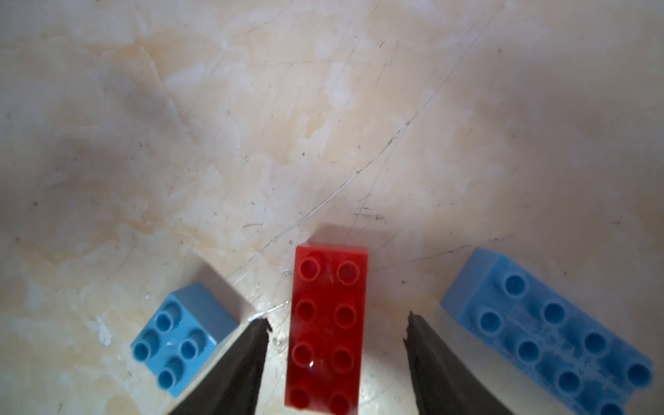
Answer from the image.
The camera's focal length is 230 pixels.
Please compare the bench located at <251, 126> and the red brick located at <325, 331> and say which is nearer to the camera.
The red brick.
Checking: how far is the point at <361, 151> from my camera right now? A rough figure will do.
12 cm.
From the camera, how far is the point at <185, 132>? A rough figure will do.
13 cm.
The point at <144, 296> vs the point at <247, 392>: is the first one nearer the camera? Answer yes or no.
No.
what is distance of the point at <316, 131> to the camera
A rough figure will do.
12 cm.
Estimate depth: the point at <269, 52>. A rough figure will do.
13 cm.
